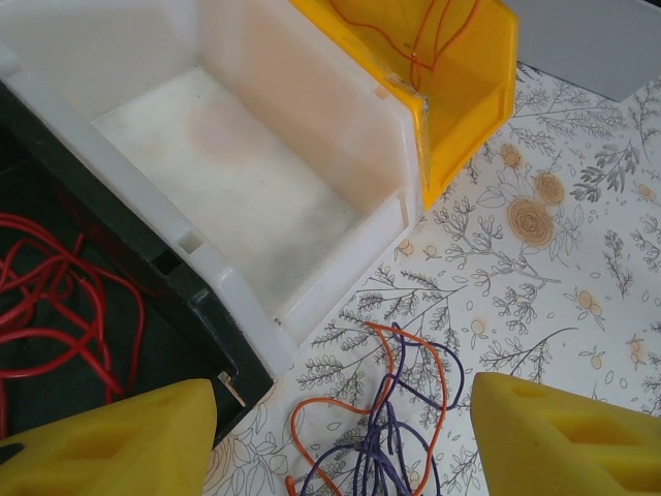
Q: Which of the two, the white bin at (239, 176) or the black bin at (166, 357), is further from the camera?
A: the white bin
